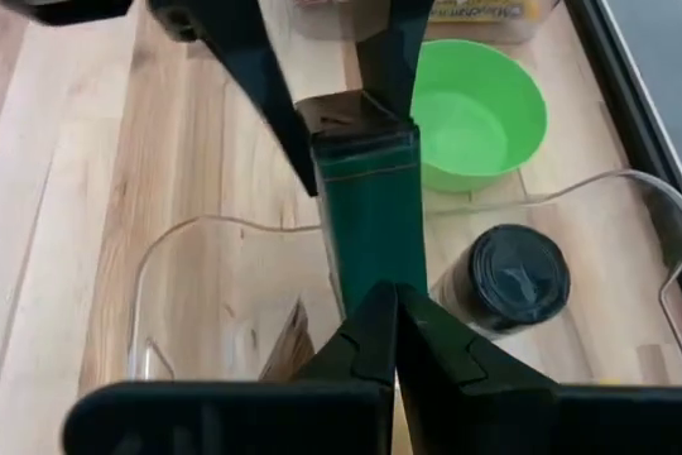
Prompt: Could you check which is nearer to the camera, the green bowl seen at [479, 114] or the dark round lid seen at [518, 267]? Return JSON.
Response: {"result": "dark round lid"}

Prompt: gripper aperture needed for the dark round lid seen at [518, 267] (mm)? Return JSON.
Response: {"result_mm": 43}

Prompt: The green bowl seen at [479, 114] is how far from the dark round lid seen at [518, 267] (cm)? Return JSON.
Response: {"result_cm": 19.6}

